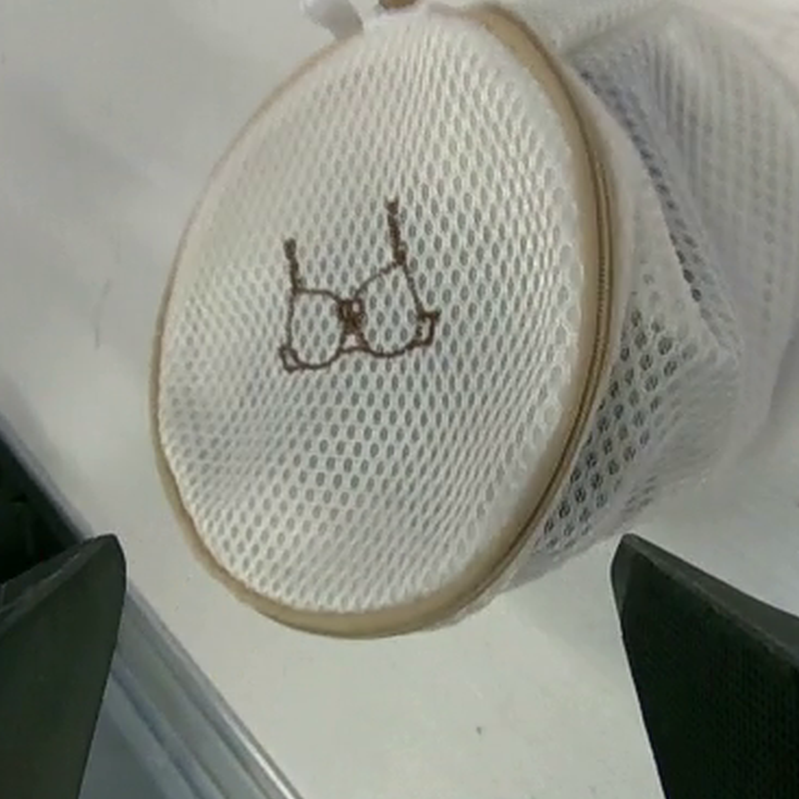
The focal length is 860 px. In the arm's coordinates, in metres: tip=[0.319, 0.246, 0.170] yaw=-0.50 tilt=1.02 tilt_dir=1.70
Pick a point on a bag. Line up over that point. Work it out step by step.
Bag: at (388, 308)
Spot straight below the gripper: (508, 486)
Offset right in the picture ~ -0.038 m
Offset up in the picture ~ 0.037 m
Picture right, in the arm's axes = (cos(yaw), sin(yaw)) = (cos(-0.50), sin(-0.50)) = (0.878, -0.479)
Picture up, in the arm's axes = (-sin(yaw), cos(yaw)) = (0.479, 0.878)
Move = offset right * picture right + offset up * picture up = -0.038 * (0.878, -0.479) + 0.037 * (0.479, 0.878) = (-0.016, 0.051) m
Goal = tip + move = (0.319, 0.246) + (-0.016, 0.051) = (0.303, 0.297) m
Distance to move = sqrt((-0.016)**2 + 0.051**2) = 0.053 m
Lined up before moving (within 0.02 m)? 0.053 >= 0.02, so no
